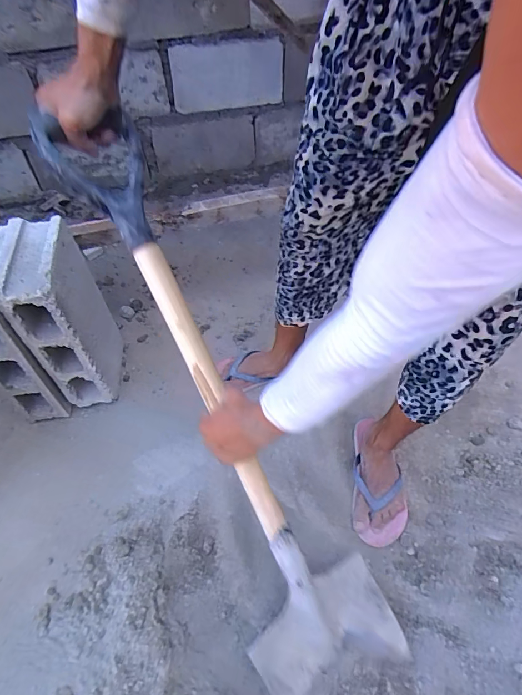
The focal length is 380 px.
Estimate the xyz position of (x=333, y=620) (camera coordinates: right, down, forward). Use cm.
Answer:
(11.7, 44.5, 60.8)

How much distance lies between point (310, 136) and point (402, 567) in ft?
2.46

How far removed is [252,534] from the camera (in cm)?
75.8

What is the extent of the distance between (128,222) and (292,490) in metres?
0.62

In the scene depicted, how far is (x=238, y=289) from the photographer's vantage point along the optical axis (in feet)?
4.01

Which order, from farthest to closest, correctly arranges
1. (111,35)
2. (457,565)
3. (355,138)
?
(457,565) > (355,138) > (111,35)

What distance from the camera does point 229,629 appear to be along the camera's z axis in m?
0.64

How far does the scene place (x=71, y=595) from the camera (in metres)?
0.69

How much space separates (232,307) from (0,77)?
1129 mm

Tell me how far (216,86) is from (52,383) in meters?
1.25

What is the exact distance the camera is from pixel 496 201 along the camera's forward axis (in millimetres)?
165

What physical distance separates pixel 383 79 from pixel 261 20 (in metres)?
1.25

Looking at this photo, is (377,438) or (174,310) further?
(377,438)

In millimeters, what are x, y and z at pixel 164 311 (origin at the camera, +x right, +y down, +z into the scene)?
(-124, -45, 493)

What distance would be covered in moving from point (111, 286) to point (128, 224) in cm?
84.4

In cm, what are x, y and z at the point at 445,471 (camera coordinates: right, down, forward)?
(40.2, 27.2, 83.3)

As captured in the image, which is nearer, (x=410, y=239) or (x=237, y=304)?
(x=410, y=239)

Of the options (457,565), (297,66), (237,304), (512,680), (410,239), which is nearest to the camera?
(410,239)

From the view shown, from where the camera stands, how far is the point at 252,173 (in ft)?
5.53

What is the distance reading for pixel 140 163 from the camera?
0.49 m

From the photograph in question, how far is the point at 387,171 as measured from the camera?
52.4 centimetres

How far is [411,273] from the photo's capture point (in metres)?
0.22

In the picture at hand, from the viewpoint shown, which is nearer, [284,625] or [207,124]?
[284,625]
